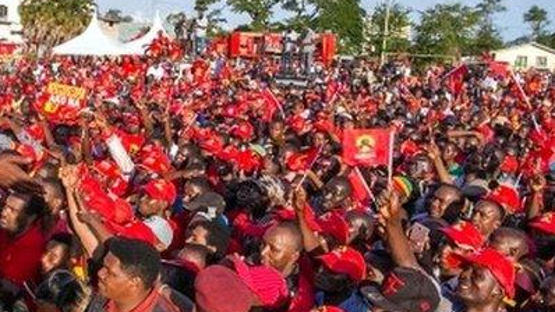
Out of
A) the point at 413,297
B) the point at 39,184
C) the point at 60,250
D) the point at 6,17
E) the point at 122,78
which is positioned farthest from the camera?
the point at 6,17

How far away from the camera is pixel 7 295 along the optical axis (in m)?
4.09

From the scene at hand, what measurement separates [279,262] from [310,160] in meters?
4.47

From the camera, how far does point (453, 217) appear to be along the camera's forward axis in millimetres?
6668

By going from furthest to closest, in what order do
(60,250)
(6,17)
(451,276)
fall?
1. (6,17)
2. (451,276)
3. (60,250)

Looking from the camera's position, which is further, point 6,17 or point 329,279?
point 6,17

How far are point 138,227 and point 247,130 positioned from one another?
7146 mm

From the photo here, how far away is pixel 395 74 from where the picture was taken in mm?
35332

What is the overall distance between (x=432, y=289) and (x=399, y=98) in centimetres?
1877

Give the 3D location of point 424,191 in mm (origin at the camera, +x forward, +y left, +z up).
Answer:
(8228, -1540, -384)

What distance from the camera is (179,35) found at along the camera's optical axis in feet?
123

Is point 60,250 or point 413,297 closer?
point 413,297

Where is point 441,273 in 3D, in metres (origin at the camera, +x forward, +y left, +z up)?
(5.08, -1.06, -0.78)

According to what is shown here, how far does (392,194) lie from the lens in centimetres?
435

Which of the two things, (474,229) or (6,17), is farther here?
(6,17)

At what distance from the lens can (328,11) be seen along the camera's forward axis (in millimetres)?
72756

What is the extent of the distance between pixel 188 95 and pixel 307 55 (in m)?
9.58

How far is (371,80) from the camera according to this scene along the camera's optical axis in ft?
97.9

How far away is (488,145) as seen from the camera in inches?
450

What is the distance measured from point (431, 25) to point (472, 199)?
5328 cm

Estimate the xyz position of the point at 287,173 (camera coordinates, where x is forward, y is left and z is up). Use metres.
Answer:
(8.57, -0.10, -0.20)

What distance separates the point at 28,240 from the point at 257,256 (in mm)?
1508

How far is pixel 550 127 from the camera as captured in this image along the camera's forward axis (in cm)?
1407
